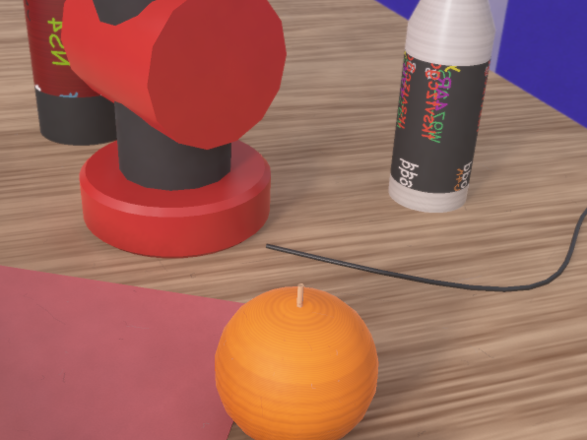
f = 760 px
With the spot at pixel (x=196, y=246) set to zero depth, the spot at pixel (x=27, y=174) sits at 93 mm.
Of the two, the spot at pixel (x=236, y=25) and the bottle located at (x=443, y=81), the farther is the bottle located at (x=443, y=81).
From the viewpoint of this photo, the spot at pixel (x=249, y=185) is 472 mm away.
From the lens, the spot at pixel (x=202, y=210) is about 446 mm away.
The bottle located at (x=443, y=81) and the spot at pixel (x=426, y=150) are 48 mm apart.
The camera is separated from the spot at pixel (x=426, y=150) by 503 mm.
